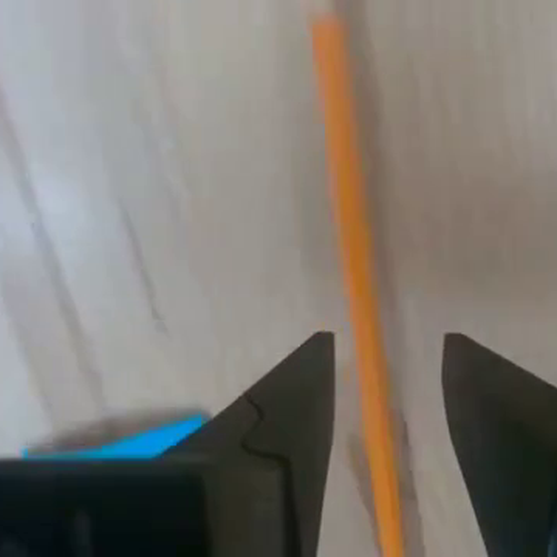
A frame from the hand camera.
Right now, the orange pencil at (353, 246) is 33 millimetres from the gripper tips.
